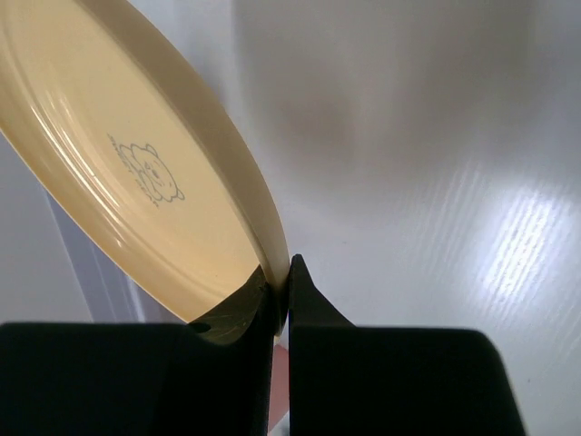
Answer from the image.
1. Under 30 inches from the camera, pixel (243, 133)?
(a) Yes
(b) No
(a) Yes
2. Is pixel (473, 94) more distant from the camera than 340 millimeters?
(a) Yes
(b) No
(b) No
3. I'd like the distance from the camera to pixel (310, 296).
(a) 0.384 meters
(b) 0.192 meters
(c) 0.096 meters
(c) 0.096 meters
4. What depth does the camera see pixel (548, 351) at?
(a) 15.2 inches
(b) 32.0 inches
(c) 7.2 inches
(c) 7.2 inches
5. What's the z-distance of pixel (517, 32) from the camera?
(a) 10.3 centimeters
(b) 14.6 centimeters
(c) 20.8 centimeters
(b) 14.6 centimeters
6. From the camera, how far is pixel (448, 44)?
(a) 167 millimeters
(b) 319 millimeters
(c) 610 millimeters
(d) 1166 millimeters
(a) 167 millimeters
